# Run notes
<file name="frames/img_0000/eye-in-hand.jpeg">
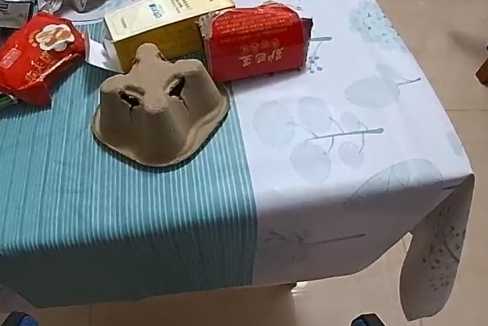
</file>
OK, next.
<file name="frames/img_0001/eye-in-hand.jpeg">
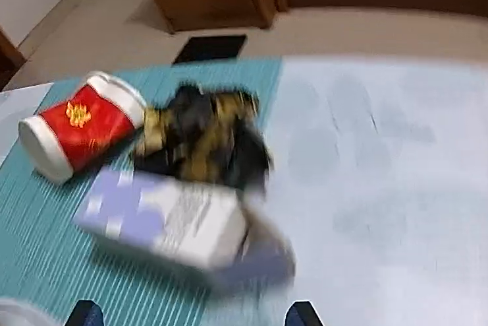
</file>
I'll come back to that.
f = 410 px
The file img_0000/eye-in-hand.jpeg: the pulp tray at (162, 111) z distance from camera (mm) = 288
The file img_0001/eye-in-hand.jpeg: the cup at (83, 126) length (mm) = 96
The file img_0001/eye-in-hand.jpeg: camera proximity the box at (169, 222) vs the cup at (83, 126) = box
